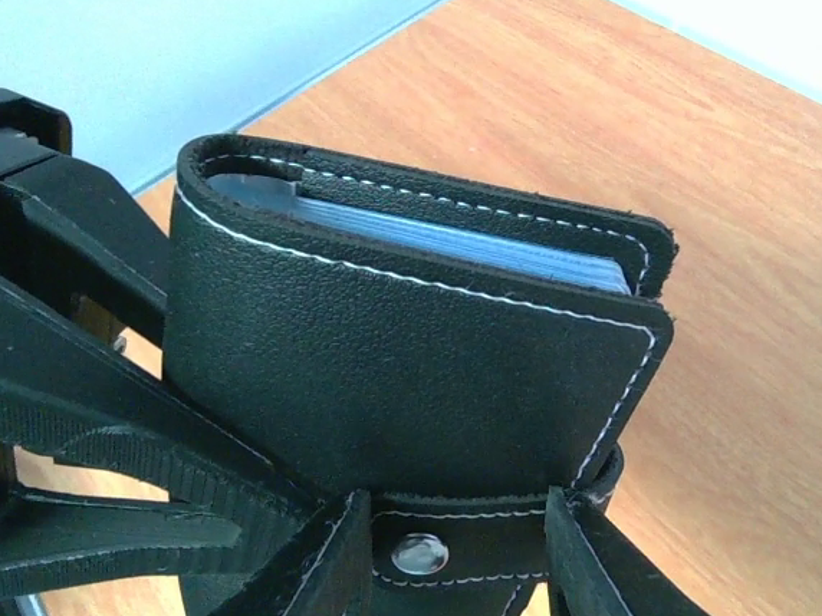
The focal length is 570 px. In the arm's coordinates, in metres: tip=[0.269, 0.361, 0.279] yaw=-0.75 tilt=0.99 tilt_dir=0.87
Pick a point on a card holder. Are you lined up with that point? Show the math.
Card holder: at (384, 362)
Where the gripper would land if lowered vertically: (459, 522)
Gap right in the picture ≈ -0.007 m
Gap up in the picture ≈ 0.015 m
Picture right, in the arm's axes = (cos(yaw), sin(yaw)) = (cos(-0.75), sin(-0.75)) = (0.732, -0.682)
Picture up, in the arm's axes = (-sin(yaw), cos(yaw)) = (0.682, 0.732)
Move = gap right × picture right + gap up × picture up = -0.007 × (0.732, -0.682) + 0.015 × (0.682, 0.732) = (0.005, 0.016) m
Goal = tip + move = (0.269, 0.361) + (0.005, 0.016) = (0.274, 0.377) m
Distance to move = √(0.005² + 0.016²) = 0.017 m
Lined up (within 0.02 m)? 0.017 < 0.02, so yes
